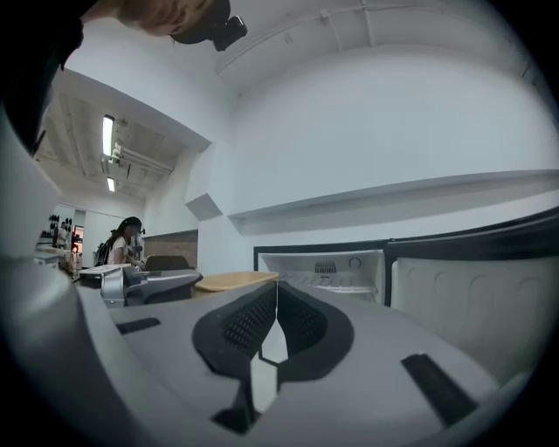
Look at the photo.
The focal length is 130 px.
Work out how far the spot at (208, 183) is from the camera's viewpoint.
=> approx. 0.878 m
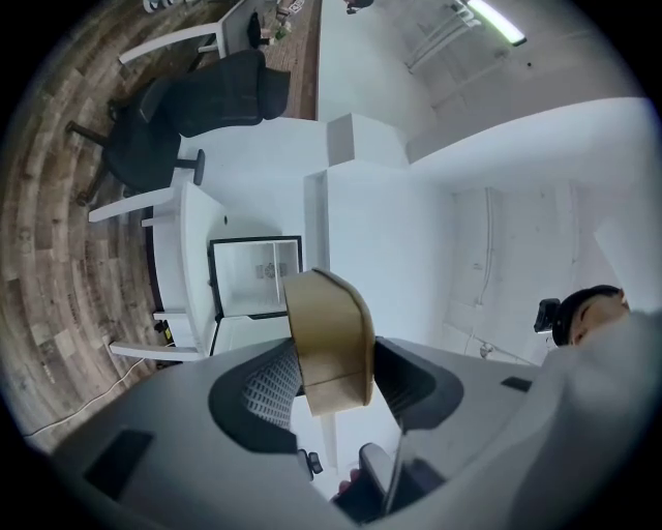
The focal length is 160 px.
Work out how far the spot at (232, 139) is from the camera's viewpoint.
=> approx. 0.783 m
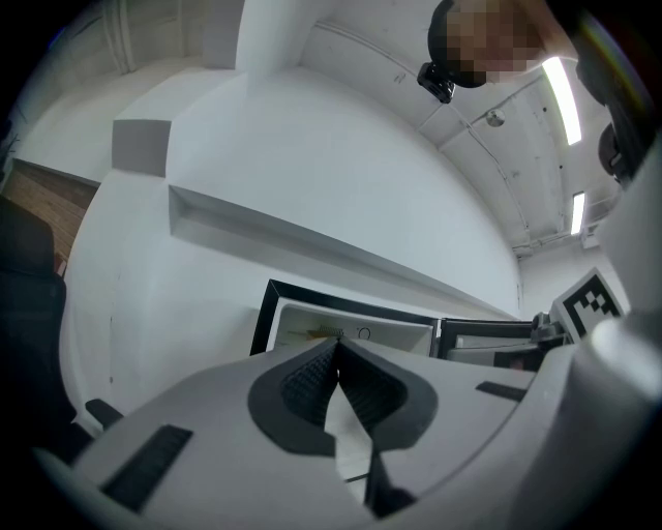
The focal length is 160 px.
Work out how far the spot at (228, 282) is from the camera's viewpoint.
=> approx. 0.546 m
